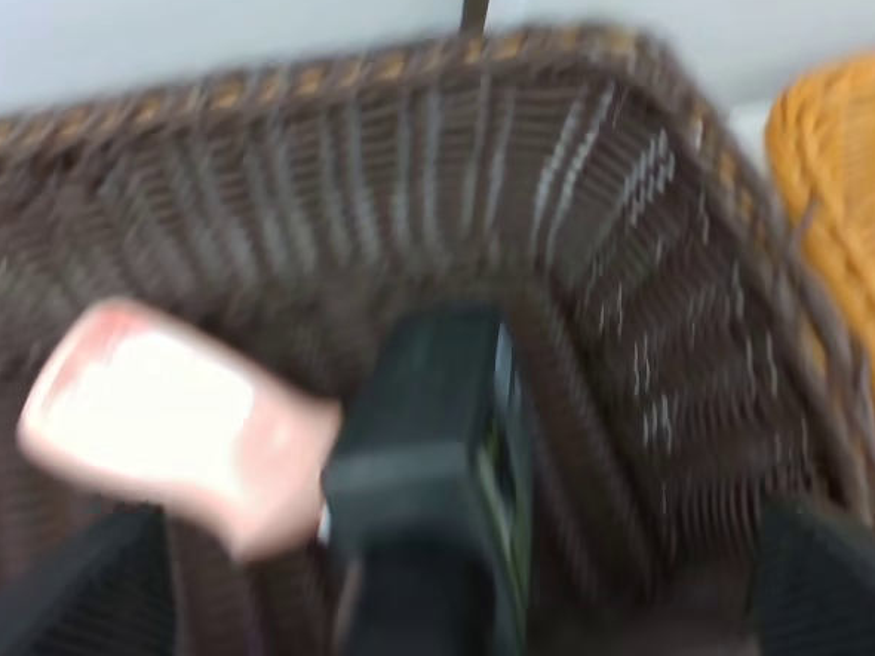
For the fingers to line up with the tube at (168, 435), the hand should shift 9.0cm left.
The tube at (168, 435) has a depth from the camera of 29.0cm.
